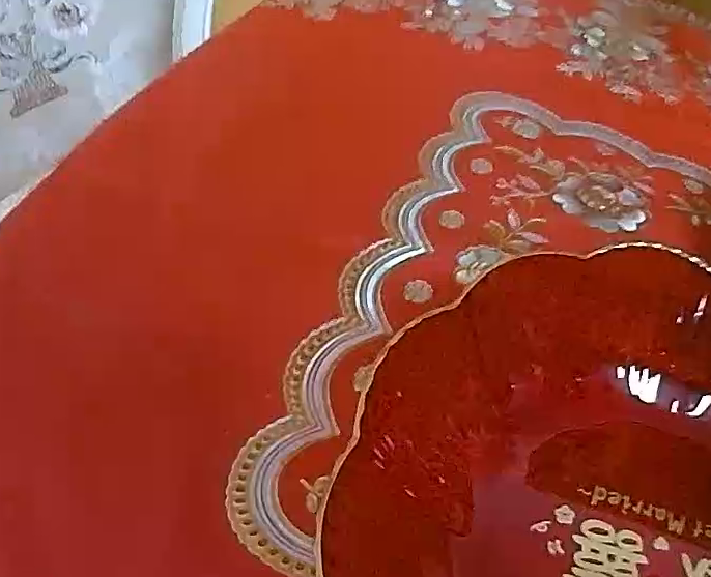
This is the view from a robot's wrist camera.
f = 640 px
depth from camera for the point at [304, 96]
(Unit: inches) ~13 inches.
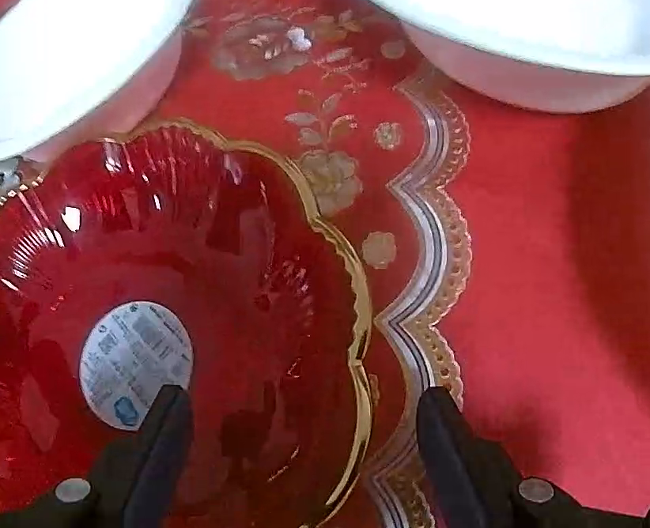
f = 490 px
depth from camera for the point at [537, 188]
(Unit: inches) ~6 inches.
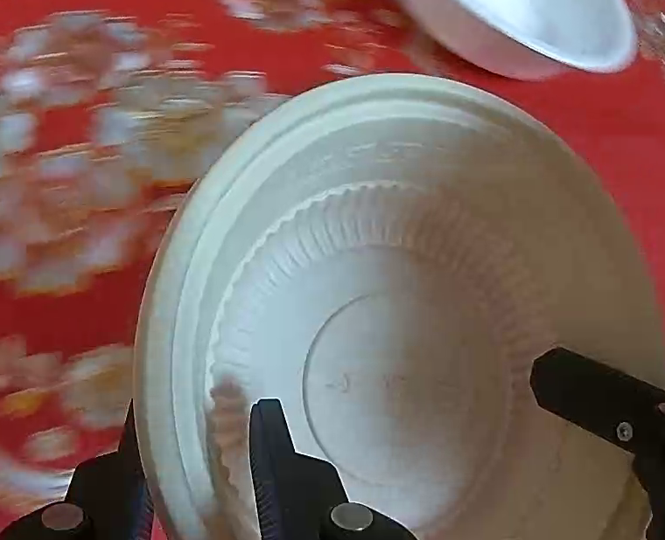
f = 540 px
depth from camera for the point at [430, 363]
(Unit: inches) ~6 inches.
